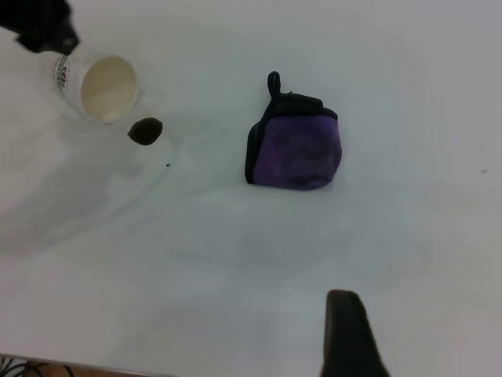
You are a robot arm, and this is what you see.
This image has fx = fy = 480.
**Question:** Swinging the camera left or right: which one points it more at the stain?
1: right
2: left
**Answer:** 2

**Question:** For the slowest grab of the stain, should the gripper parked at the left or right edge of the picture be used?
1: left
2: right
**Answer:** 2

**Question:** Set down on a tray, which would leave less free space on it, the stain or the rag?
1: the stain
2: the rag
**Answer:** 2

